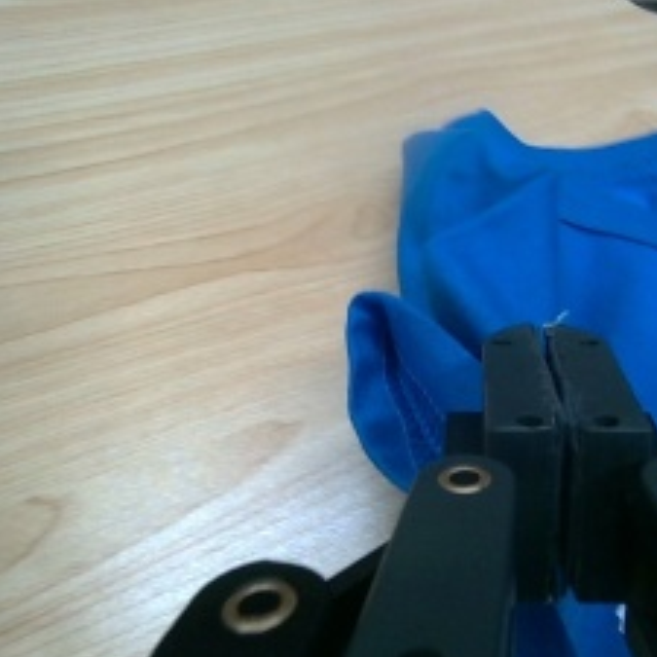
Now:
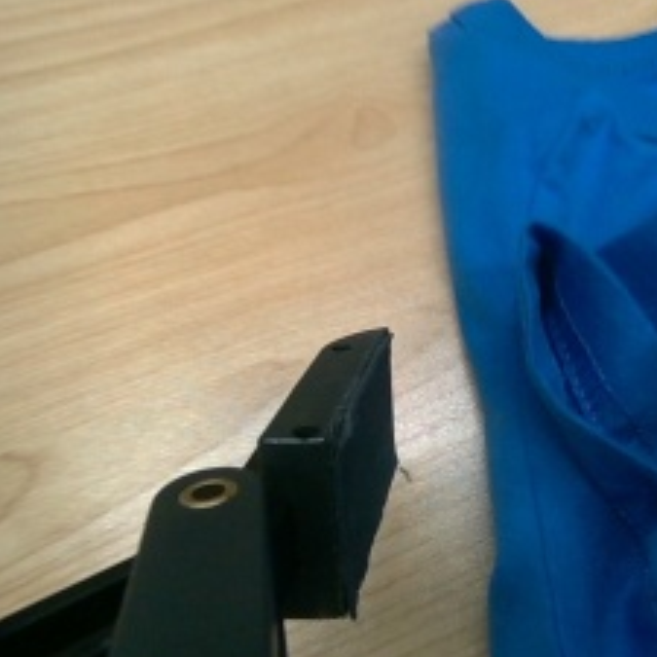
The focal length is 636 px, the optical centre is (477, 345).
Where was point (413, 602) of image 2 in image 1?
hidden
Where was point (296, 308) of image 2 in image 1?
[297, 375]
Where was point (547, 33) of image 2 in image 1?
[528, 142]
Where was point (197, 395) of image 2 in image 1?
[206, 449]
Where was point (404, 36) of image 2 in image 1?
[401, 143]
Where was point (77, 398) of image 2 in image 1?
[100, 450]
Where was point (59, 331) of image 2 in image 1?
[88, 390]
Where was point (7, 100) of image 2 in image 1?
[55, 191]
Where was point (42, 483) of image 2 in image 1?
[64, 524]
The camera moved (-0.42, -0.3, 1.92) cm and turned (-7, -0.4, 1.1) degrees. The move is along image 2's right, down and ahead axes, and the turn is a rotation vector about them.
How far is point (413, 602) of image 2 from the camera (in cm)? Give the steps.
In image 1: hidden, so can't triangulate
Depth ≈ 11.0 cm
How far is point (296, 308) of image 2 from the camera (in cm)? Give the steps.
In image 1: (297, 375)
Lens distortion: small
Corrected for the turn = (297, 375) rotated by (7, 0.4, -1.1) degrees = (301, 301)
Shift in y = 301 - 308 = -7 px, too small to triangulate
Depth ≈ 13.6 cm
